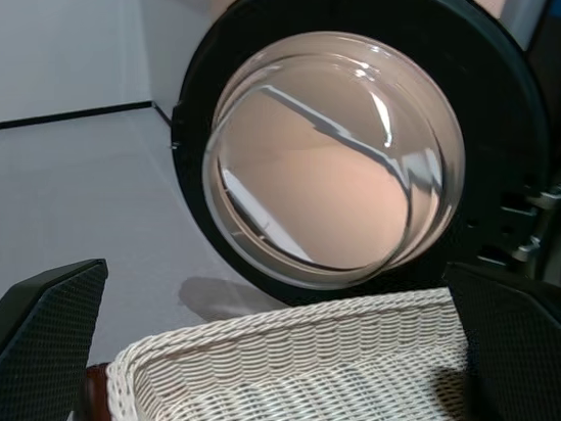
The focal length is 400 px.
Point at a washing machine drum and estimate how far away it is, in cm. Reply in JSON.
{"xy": [362, 133], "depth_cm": 38.3}
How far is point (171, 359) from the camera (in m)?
0.29
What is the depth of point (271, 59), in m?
0.40
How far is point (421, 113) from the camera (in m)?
0.36
